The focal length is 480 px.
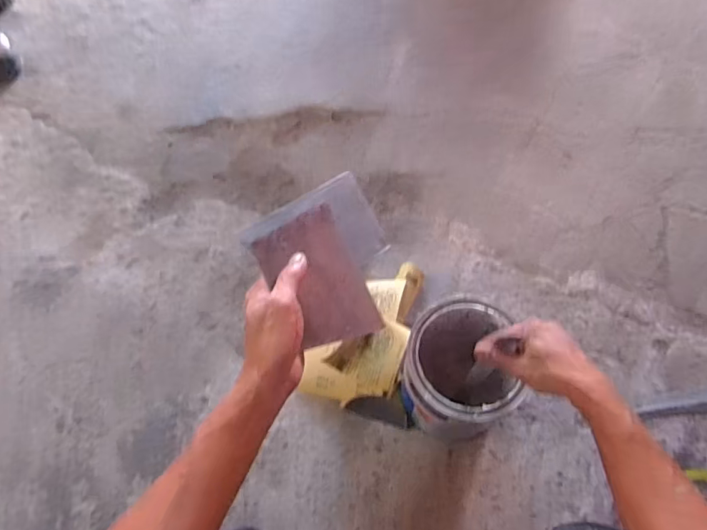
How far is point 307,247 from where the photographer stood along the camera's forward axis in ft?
1.591

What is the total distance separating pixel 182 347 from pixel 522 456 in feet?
2.071

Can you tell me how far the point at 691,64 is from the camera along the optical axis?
115.2 centimetres

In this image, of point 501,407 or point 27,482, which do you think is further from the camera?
point 27,482

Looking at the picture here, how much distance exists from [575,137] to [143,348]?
1.018m

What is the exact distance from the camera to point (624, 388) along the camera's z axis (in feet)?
2.803

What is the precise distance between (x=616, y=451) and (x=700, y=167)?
86.5 cm

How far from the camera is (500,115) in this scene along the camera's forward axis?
1.114 m

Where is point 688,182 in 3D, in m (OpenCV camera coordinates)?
(0.718, -0.178, 1.013)

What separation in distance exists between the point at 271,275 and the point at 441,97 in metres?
0.853

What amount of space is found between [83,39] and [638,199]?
56.22 inches

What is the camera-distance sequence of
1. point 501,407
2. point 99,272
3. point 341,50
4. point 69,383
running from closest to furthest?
point 501,407, point 69,383, point 99,272, point 341,50

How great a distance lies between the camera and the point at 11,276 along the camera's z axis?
0.971 meters

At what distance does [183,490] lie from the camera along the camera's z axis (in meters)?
0.389

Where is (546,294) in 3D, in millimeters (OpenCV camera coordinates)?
(369, 57, 909)

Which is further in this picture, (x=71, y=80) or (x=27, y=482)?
(x=71, y=80)

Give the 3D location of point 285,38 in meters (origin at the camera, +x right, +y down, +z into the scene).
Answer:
(-0.174, -0.586, 1.239)

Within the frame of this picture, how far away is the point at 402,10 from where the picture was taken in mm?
1265

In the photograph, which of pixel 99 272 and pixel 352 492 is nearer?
pixel 352 492

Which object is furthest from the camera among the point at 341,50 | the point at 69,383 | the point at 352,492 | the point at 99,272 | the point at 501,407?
the point at 341,50

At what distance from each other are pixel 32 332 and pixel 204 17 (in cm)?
89.6

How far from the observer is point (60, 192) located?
1064 mm

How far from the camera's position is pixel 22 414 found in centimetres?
84.4
